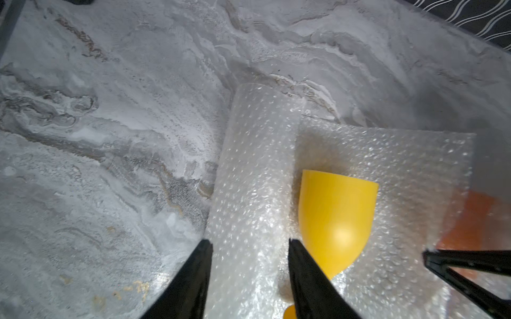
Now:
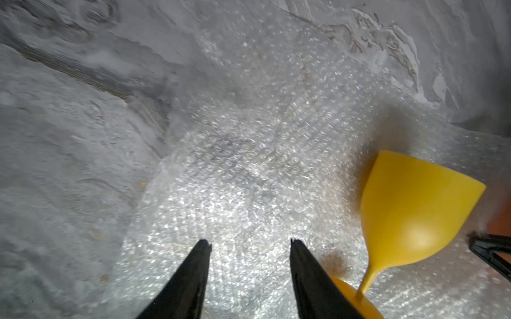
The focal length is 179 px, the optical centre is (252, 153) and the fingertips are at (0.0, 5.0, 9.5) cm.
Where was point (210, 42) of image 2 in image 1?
[164, 111]
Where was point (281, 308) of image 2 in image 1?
out of view
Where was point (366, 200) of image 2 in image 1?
[301, 217]
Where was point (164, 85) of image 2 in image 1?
[129, 146]
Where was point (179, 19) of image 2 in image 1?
[140, 100]
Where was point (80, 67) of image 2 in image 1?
[66, 142]
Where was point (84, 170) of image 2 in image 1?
[61, 221]
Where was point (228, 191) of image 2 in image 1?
[185, 225]
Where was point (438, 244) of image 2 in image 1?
[358, 243]
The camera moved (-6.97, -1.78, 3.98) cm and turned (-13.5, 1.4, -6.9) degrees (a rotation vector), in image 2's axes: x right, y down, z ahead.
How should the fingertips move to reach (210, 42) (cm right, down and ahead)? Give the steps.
Same point in image 1: (164, 111)
Lens distortion: small
With the camera's turn undone = (164, 111) rotated by (13.5, -1.4, 6.9) degrees = (159, 50)
Disparity in x = 159 - 210 = -51 px
Pixels from centre = 159 - 252 = -93 px
Depth = (focal length × move right - pixels from centre × move ahead) / disparity = (179 × (-6.97) - (-93) × 3.98) / (-51) = (-1247.63 - (-370.14)) / (-51) = -877.49 / (-51) = 17.2 cm
Right of the camera ≈ -4.0 cm
Down from the camera ≈ -9.9 cm
From the fingertips = (right, down, depth) - fingertips = (-4.0, -9.9, 17.2) - (0.0, 5.0, 9.5) = (-4.0, -14.9, 7.7) cm
Would the fingertips close on that exact spot? no
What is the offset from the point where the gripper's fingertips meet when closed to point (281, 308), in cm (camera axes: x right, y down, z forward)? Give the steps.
Same point in image 1: out of view, so can't triangulate
Depth by eye ≈ 23.1 cm
Right of the camera ≈ 3.8 cm
Down from the camera ≈ 18.9 cm
From the fingertips = (right, down, depth) - fingertips = (3.8, 18.9, 23.1) - (0.0, 5.0, 9.5) = (3.8, 13.9, 13.6) cm
Would the fingertips close on that exact spot? no
